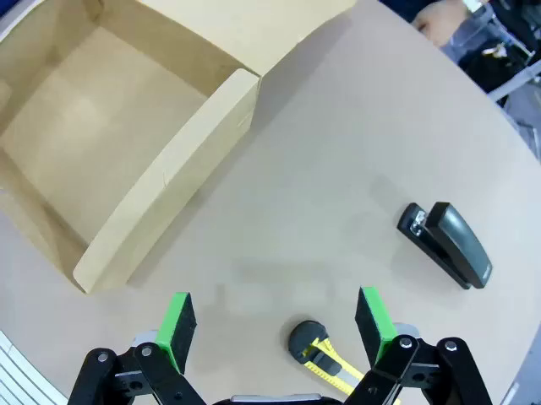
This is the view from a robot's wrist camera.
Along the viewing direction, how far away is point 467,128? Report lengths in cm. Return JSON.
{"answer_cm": 32.1}
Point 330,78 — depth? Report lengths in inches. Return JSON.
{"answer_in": 11.8}
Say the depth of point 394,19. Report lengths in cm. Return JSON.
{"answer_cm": 33.3}
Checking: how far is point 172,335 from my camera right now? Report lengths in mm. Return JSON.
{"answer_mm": 115}
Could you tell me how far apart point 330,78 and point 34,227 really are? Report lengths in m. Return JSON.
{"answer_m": 0.301}
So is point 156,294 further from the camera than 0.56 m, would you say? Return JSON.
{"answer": false}
